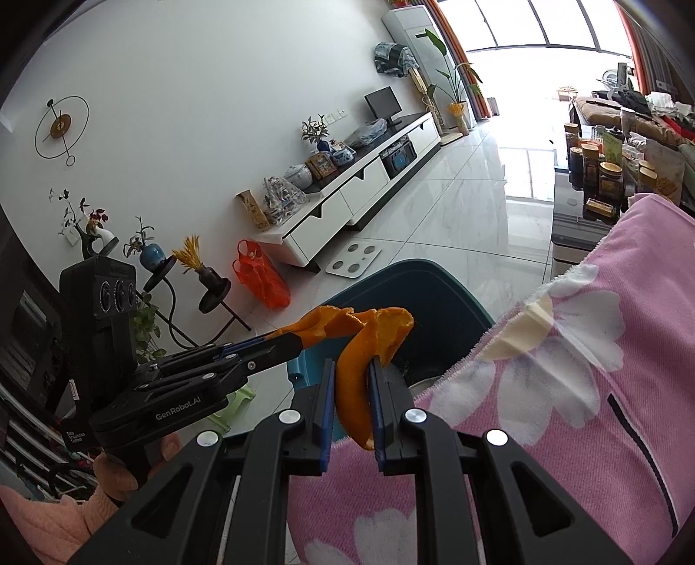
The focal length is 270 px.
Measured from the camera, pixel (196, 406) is 0.10 m away.
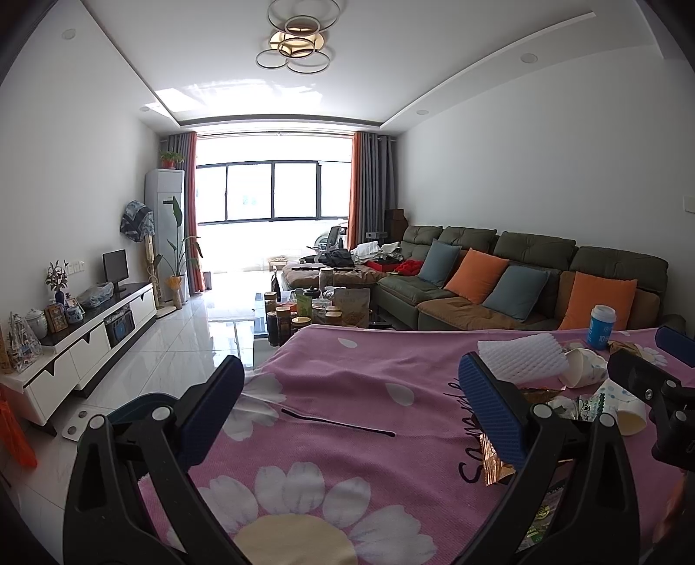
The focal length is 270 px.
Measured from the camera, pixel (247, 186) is 4.27 m away.
